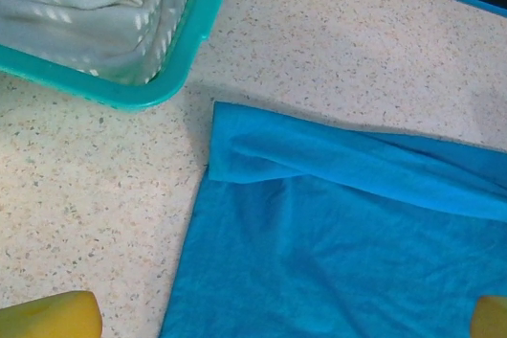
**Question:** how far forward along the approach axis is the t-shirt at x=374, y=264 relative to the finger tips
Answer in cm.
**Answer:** ~20 cm

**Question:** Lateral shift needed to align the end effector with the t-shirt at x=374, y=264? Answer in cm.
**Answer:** Right: 8 cm

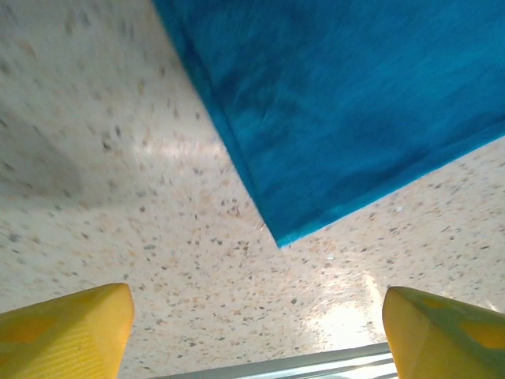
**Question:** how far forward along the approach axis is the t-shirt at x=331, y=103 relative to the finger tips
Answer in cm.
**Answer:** ~4 cm

